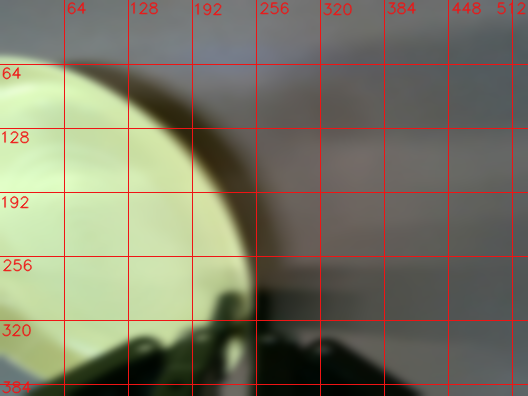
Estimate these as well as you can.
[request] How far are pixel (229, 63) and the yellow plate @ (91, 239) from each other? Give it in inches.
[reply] ~4.5 inches
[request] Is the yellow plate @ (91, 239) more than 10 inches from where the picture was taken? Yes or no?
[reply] no
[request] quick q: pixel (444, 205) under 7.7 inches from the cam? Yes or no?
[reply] yes
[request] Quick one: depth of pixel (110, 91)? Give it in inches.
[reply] ~4.8 inches
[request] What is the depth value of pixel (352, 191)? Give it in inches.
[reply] ~5.0 inches
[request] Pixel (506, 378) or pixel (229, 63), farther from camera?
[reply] pixel (506, 378)
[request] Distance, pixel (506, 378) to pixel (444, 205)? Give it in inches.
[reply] ~3.5 inches
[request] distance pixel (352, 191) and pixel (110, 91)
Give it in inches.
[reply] ~4.0 inches
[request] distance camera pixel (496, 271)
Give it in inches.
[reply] ~4.9 inches
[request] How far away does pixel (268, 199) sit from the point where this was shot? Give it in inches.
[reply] ~5.3 inches
